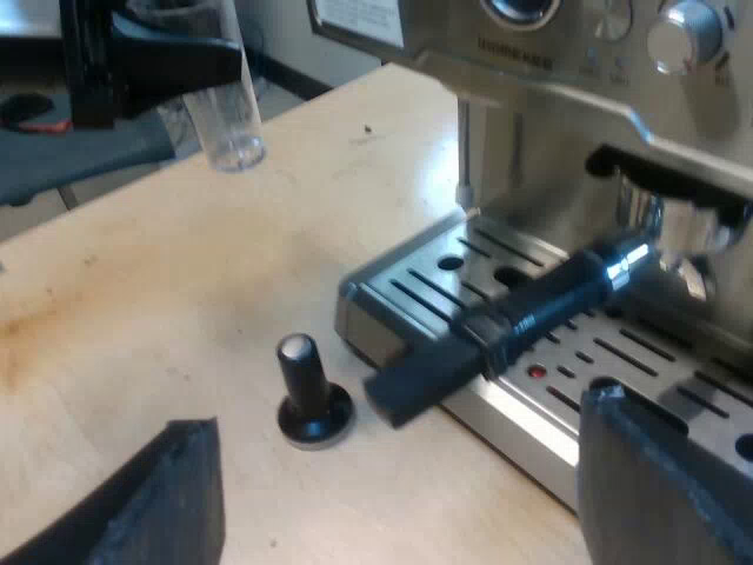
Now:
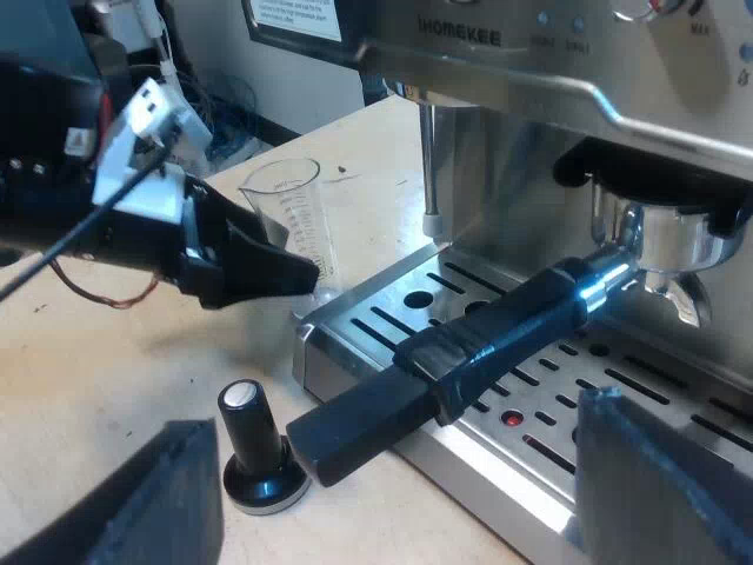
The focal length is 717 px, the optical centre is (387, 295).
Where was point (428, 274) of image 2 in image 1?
[458, 239]
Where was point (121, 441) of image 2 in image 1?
[182, 385]
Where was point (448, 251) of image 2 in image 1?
[477, 218]
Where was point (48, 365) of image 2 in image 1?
[106, 314]
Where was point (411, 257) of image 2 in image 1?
[441, 222]
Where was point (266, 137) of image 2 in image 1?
[272, 77]
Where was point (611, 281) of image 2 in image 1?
[633, 262]
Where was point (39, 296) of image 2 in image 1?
[89, 248]
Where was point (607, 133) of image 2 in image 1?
[638, 149]
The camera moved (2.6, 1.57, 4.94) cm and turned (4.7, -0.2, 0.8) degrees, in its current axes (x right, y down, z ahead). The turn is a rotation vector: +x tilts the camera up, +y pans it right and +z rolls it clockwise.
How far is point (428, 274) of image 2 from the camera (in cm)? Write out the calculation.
Same point in image 1: (458, 239)
Lens distortion: small
Without the rotation = (458, 239) rotated by (-4.7, 0.2, -0.8) degrees = (460, 297)
Parallax in x = 460 - 428 = 32 px
Pixels from centre = 460 - 387 = 73 px
Depth = (focal length · move right - pixels from centre · move ahead) / parallax = (717 · 2.6 - 73 · 4.94) / 32 = (1864.2 - 360.62) / 32 = 1503.58 / 32 = 47.0 cm
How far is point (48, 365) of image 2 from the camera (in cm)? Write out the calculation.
Same point in image 1: (106, 314)
Lens distortion: small
Without the rotation = (106, 314) rotated by (-4.7, 0.2, -0.8) degrees = (108, 377)
Parallax in x = 108 - 48 = 60 px
Pixels from centre = 108 - 387 = -279 px
Depth = (focal length · move right - pixels from centre · move ahead) / parallax = (717 · 2.6 - (-279) · 4.94) / 60 = (1864.2 - (-1378.26)) / 60 = 3242.46 / 60 = 54.0 cm
